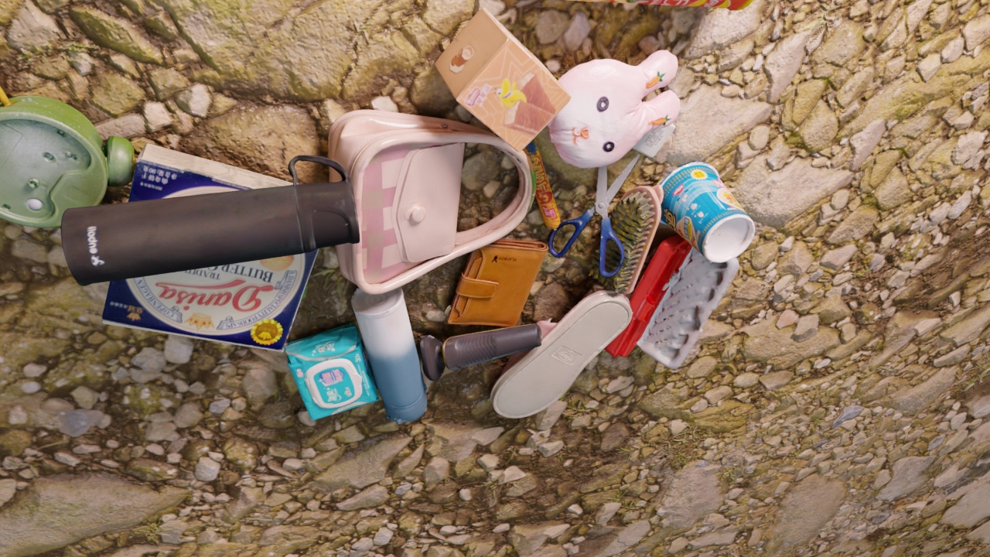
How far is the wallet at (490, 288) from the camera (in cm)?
91.8
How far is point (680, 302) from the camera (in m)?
0.94
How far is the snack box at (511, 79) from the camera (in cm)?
71.2
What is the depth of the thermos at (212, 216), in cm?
64.4
